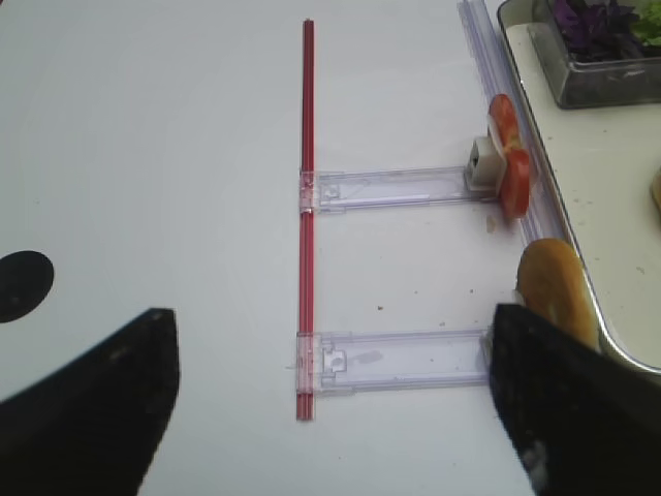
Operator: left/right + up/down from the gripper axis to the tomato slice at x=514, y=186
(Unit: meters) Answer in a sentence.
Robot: You'd move 0.123 m right and 0.030 m down.
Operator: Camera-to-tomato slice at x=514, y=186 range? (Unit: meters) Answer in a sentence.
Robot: The depth is 0.338 m.
